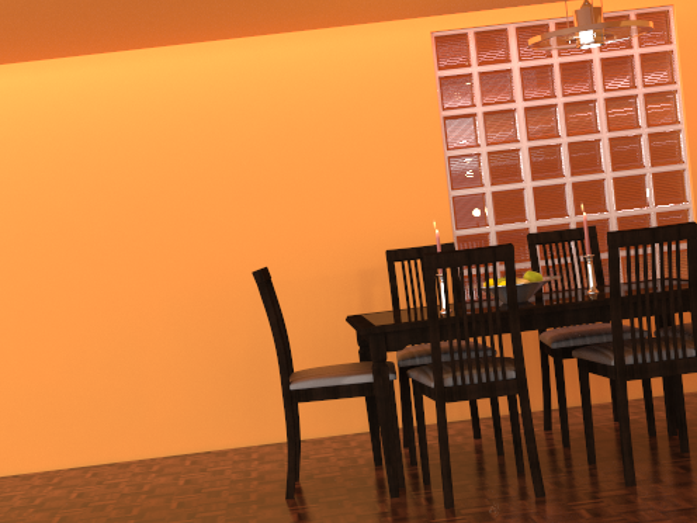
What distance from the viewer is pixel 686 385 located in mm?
5610

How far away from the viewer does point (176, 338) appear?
5.45 meters

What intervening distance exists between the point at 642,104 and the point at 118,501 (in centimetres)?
286

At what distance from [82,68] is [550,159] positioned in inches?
82.3

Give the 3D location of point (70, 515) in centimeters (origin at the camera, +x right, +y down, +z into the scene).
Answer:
(-99, 91, 441)

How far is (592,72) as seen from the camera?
219 inches

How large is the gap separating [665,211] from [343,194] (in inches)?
56.6

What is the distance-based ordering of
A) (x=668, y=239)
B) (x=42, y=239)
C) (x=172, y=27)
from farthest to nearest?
(x=42, y=239) > (x=172, y=27) > (x=668, y=239)

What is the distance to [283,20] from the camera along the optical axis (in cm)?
474

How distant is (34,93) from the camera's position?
539cm

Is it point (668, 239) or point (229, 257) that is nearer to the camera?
point (668, 239)

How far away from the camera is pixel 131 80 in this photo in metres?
5.42

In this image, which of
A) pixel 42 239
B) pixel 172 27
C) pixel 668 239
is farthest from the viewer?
pixel 42 239

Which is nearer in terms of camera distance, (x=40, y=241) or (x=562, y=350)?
(x=562, y=350)

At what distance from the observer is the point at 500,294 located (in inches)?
173

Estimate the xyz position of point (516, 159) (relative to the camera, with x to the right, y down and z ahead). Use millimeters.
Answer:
(741, -449, 5558)

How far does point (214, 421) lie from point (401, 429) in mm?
825

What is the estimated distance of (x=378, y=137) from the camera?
5495mm

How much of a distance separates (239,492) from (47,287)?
1.49 meters

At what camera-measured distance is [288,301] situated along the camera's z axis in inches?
216

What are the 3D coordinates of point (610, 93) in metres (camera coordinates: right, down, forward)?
(1.16, -0.74, 5.59)

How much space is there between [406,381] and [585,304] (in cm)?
81

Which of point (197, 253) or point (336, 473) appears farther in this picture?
point (197, 253)
